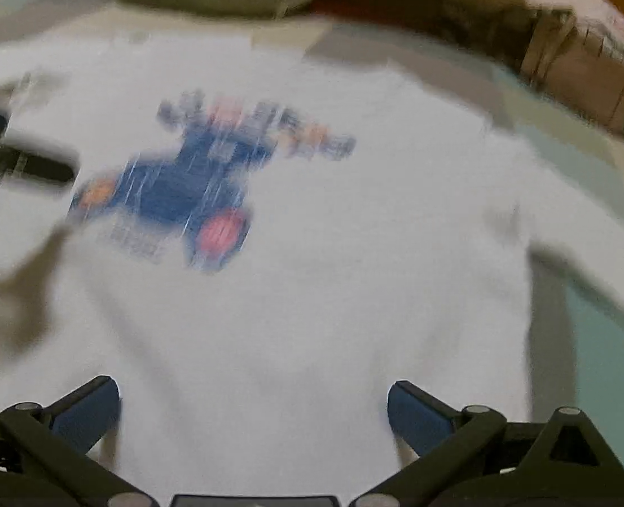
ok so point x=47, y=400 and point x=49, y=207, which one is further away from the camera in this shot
point x=49, y=207
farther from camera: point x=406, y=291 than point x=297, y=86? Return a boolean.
false
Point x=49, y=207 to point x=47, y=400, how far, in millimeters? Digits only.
118
